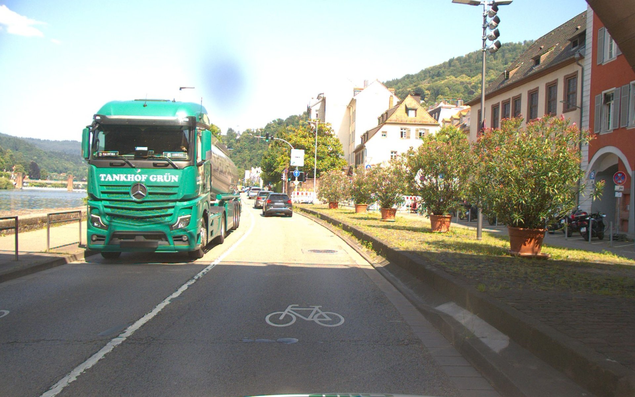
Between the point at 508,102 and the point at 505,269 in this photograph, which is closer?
the point at 505,269

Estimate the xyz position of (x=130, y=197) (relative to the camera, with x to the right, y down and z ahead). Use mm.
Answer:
(-4292, 38, 11932)

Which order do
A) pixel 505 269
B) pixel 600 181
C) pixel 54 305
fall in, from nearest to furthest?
pixel 54 305 → pixel 505 269 → pixel 600 181

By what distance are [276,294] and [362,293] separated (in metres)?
1.41

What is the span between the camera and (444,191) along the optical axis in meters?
17.9

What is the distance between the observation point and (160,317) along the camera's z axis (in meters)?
6.78

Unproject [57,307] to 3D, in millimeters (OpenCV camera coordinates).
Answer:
(-3720, 1508, 7500)

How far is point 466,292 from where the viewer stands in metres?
6.75

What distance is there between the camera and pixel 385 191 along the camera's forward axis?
83.9 ft

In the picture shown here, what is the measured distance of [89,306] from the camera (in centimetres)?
747

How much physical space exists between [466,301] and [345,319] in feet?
5.00

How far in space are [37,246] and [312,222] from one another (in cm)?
1705

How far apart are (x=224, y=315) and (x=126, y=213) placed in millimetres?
5967

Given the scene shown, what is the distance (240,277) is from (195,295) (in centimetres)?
205

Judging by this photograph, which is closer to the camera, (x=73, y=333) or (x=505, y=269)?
(x=73, y=333)

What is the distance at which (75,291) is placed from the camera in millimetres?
8800

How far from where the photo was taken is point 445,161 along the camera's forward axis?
1757cm

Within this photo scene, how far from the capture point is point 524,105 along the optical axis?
131 feet

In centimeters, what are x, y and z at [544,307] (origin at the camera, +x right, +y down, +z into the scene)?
(234, 113, 563)

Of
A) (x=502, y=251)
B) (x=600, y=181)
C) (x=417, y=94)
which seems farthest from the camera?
(x=417, y=94)

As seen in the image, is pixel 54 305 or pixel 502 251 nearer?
pixel 54 305

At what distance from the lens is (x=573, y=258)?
1127 centimetres

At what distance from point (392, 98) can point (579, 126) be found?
69.4m
